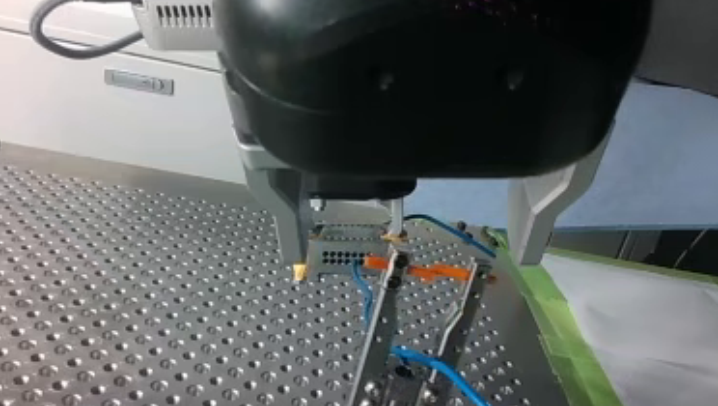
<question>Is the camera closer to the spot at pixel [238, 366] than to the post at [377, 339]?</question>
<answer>No.</answer>
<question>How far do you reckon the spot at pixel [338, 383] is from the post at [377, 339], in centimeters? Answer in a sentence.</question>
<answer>A string stretched from the spot at pixel [338, 383] to the post at [377, 339] would measure 20.3 cm.</answer>
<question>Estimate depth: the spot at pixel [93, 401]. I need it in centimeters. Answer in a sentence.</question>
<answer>Relative to the camera, the spot at pixel [93, 401] sits at a depth of 31.3 cm.</answer>
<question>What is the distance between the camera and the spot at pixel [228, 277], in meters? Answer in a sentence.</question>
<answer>In this image, the depth of the spot at pixel [228, 277] is roughly 0.460 m.</answer>
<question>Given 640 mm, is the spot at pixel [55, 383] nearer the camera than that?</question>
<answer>Yes.</answer>
